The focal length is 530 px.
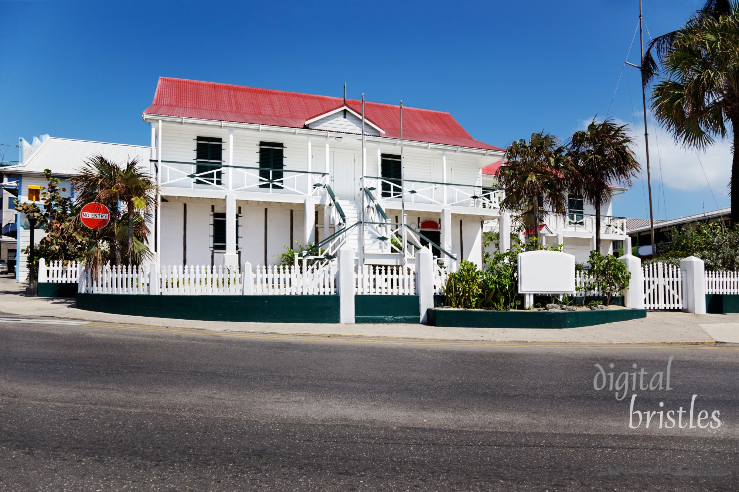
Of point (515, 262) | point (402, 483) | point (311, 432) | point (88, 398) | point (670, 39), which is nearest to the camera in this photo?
point (402, 483)

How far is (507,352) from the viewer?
9336mm

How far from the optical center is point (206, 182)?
19031 millimetres

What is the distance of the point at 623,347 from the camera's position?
10.4 m

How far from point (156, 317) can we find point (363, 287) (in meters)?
5.15

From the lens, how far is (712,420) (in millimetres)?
5242

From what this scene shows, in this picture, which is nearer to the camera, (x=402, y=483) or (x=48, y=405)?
(x=402, y=483)

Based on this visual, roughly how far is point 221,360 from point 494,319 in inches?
275

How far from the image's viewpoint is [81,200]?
14.6 meters

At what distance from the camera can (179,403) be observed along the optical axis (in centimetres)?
539

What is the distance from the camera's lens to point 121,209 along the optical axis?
16.5 meters

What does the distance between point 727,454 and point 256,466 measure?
3.75 metres

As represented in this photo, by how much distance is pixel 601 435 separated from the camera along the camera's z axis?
473 centimetres

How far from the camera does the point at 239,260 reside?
20.8 meters

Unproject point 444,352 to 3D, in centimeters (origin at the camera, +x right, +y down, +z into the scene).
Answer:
(129, 184, 920)

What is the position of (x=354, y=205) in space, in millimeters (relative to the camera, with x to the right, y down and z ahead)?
(-568, -1583, 20750)

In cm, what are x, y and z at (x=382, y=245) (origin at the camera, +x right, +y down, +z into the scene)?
(45, -1, 1795)

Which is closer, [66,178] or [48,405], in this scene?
[48,405]

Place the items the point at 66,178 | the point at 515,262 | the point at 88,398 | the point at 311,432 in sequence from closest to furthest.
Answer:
the point at 311,432 < the point at 88,398 < the point at 515,262 < the point at 66,178

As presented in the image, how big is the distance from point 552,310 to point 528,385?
6571mm

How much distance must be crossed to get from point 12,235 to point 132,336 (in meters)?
37.6

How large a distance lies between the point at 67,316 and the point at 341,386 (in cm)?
936
